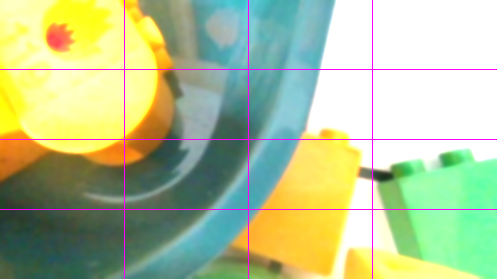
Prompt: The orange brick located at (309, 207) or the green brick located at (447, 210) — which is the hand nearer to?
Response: The orange brick.

